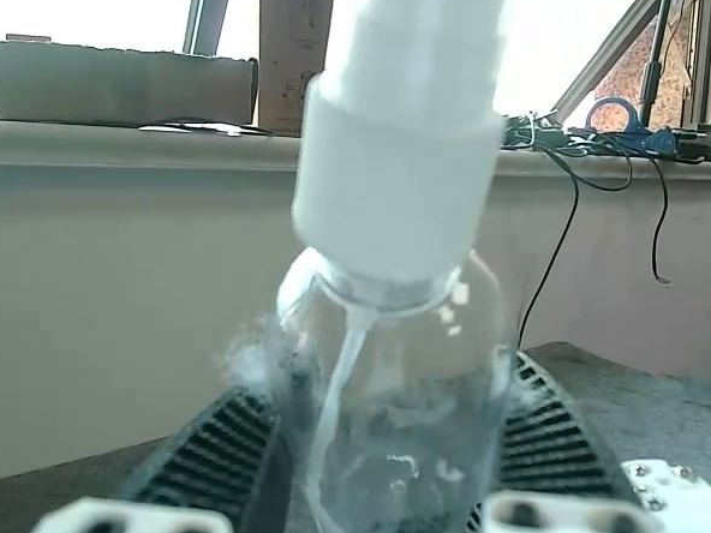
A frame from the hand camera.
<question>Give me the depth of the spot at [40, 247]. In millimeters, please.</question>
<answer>406 mm</answer>
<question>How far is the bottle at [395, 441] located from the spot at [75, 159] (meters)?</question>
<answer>0.40 m</answer>
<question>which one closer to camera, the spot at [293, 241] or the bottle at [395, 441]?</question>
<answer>the bottle at [395, 441]</answer>
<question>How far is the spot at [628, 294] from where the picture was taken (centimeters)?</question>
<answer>65 cm</answer>
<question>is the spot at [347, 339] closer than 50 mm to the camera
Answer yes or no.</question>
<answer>no</answer>
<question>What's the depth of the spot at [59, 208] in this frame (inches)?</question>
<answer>16 in</answer>
